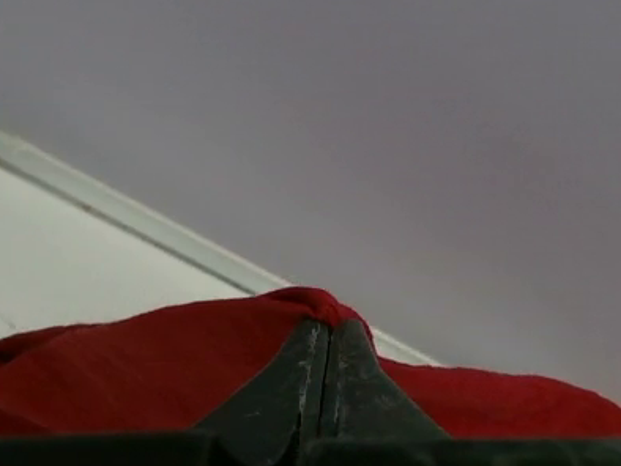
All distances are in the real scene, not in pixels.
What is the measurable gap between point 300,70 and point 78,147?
0.25 metres

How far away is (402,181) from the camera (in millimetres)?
534

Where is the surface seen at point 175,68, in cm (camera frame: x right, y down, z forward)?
(-10.6, -13.0, 50.3)

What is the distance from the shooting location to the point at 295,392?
0.308 ft

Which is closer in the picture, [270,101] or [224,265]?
[270,101]

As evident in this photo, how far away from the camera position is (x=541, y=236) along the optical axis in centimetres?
54.3

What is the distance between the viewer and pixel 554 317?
0.63 metres

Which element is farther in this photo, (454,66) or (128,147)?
(128,147)

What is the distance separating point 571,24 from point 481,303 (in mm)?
322

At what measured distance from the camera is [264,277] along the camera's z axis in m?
0.69

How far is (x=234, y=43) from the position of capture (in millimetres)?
471

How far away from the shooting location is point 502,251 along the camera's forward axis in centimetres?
57.0

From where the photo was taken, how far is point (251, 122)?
0.53m

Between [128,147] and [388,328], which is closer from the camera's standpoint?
[128,147]

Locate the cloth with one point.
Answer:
[137, 369]

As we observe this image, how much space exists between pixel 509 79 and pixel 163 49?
26.4 centimetres

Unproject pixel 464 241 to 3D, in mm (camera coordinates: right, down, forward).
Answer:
(145, 8, 573)

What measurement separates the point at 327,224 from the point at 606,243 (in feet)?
0.85
